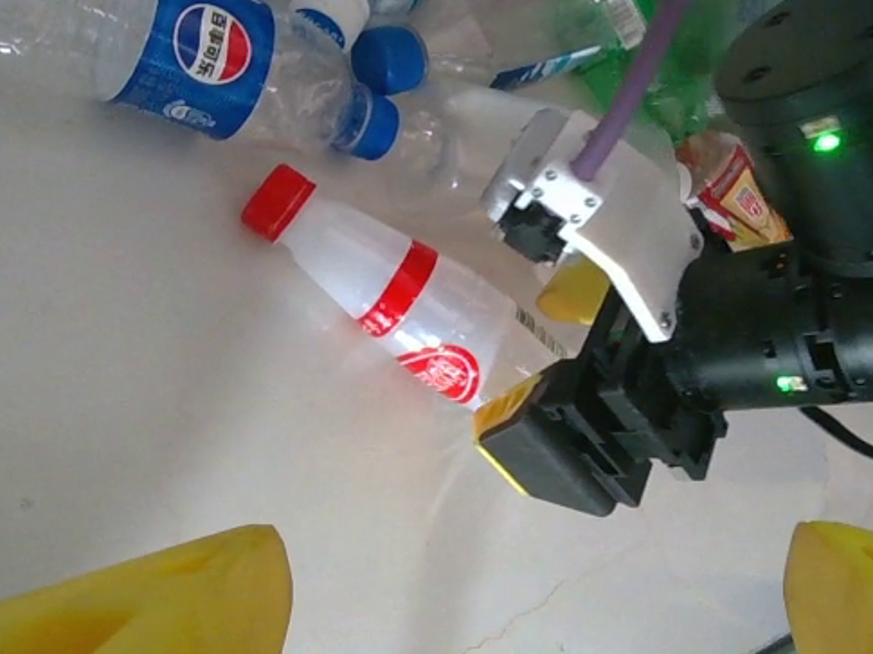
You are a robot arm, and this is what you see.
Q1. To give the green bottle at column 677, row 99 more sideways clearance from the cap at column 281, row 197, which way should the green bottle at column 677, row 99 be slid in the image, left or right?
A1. right

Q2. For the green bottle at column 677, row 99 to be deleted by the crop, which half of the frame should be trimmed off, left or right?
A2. right

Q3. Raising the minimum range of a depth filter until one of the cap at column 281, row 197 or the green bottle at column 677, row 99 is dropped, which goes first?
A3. the cap

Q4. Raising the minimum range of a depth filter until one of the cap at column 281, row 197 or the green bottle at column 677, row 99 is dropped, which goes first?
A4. the cap

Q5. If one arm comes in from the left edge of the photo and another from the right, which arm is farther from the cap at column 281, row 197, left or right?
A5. right

